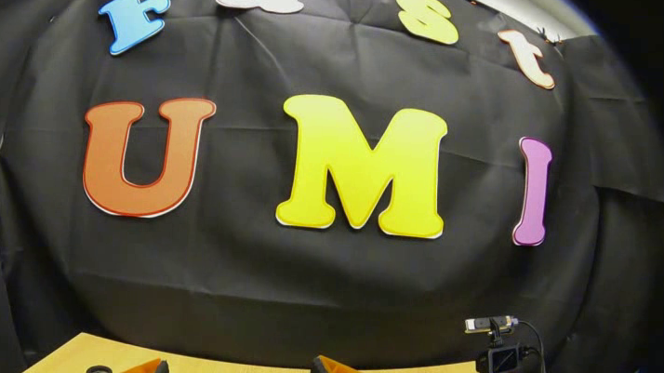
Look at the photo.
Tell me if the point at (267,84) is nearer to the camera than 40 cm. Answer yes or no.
No.
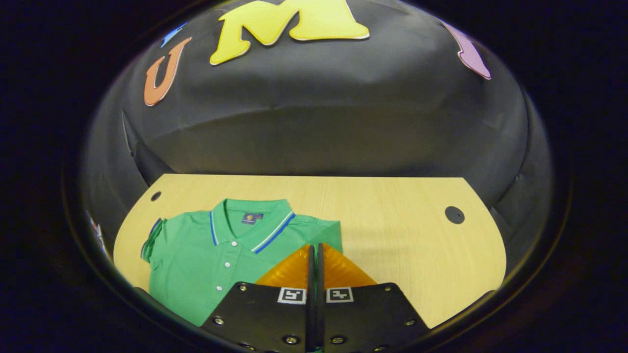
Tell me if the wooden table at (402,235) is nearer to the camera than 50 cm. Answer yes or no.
Yes.
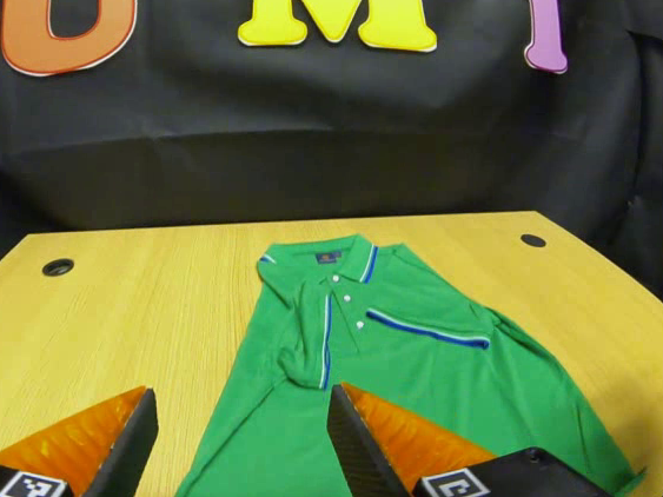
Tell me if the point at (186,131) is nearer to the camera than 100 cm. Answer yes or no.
Yes.
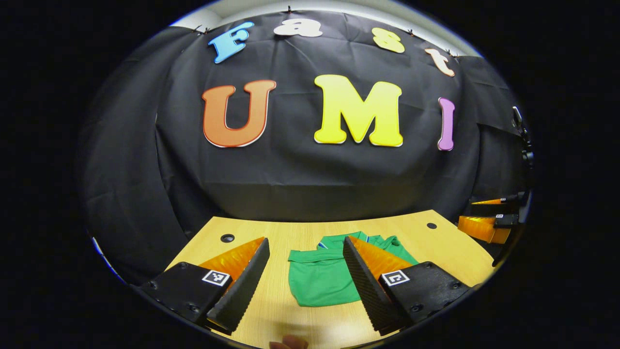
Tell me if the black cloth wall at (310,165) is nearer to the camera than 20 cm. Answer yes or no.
No.
